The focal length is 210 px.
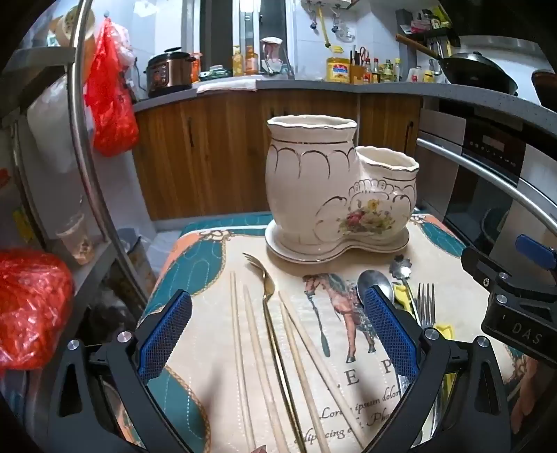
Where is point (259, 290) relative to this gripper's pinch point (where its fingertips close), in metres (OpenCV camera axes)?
(-0.020, 0.026, 0.081)

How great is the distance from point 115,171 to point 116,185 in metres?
0.065

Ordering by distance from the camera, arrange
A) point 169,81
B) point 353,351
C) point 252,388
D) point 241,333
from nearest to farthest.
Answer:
point 252,388 → point 353,351 → point 241,333 → point 169,81

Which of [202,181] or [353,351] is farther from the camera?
[202,181]

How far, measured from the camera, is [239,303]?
0.198 m

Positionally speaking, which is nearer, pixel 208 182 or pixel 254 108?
pixel 254 108

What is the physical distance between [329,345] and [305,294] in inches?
2.35

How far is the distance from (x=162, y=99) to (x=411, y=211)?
3.543 ft

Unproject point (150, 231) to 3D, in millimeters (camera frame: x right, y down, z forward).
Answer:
(-773, 5, 1130)

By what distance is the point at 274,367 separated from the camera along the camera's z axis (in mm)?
143

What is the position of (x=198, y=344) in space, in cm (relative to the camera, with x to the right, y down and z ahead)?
(-6.9, 9.8, 15.7)

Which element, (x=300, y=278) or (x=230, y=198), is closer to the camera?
(x=300, y=278)

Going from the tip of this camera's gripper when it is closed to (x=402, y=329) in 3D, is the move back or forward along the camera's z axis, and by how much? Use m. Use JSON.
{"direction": "back", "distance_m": 0.061}

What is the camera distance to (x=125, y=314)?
508mm

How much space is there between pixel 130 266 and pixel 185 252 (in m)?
0.302

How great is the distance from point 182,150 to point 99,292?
0.759 metres

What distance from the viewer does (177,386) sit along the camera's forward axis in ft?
0.397

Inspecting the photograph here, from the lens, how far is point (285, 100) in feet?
2.856

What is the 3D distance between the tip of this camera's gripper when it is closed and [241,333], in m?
0.074

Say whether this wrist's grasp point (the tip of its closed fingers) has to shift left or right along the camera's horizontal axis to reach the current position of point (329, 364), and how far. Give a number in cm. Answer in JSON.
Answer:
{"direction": "right", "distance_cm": 4.0}

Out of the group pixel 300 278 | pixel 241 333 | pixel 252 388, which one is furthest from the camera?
pixel 300 278

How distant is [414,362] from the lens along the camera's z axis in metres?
0.053

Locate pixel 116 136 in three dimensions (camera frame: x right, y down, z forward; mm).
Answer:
(-648, -376, 609)

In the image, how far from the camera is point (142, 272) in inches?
27.33

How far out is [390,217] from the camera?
7.90 inches

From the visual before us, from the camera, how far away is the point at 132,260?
0.625 m

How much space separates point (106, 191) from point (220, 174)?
1.903 feet
